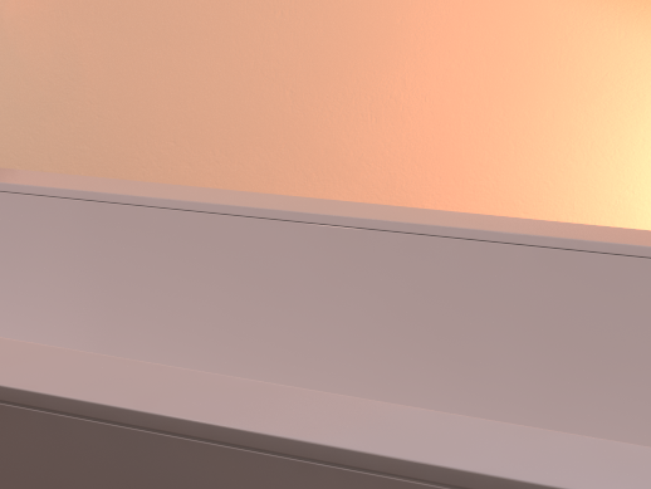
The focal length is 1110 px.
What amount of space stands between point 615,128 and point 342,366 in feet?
5.06

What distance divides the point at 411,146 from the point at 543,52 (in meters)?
0.46

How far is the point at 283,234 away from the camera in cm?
159

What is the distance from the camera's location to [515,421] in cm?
152

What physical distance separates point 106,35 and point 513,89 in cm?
129

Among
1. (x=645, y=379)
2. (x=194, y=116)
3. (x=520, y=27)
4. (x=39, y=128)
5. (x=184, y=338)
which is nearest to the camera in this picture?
(x=645, y=379)

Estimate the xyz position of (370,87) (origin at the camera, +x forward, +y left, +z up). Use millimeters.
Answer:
(3131, -126, 441)

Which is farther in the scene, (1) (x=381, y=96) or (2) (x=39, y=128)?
(2) (x=39, y=128)

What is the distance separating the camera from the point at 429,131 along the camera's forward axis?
3.09 meters

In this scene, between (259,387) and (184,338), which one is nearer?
(259,387)

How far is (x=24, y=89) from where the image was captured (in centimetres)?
362

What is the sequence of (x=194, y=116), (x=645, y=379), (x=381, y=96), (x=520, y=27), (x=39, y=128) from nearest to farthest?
(x=645, y=379), (x=520, y=27), (x=381, y=96), (x=194, y=116), (x=39, y=128)

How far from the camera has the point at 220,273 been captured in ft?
5.42

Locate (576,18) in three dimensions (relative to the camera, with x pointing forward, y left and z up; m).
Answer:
(2.85, -0.65, 0.58)

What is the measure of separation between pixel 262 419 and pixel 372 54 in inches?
92.1

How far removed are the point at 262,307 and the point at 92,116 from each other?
207 cm

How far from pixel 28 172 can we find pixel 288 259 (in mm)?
521

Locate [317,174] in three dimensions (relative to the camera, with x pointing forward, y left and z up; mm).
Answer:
(3268, 23, 206)

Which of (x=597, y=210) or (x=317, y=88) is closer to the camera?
(x=597, y=210)

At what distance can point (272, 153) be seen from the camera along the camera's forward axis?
3.31 metres

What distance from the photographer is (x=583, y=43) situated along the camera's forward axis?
286 centimetres

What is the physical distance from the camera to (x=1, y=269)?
1817mm

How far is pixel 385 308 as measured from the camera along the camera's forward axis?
1558mm
